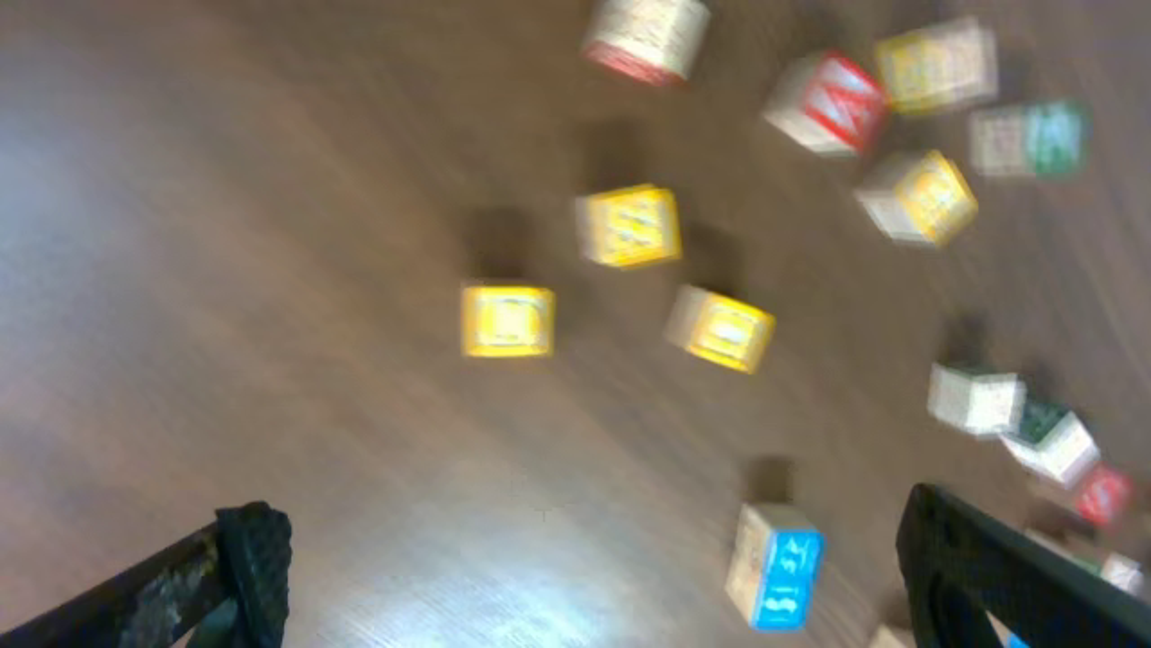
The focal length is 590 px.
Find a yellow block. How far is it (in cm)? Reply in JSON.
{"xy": [509, 312], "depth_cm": 25.2}
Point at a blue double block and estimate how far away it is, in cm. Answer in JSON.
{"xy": [794, 555], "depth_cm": 31.4}
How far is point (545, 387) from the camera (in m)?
0.296
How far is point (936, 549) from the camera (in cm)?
8.4
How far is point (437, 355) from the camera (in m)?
0.281
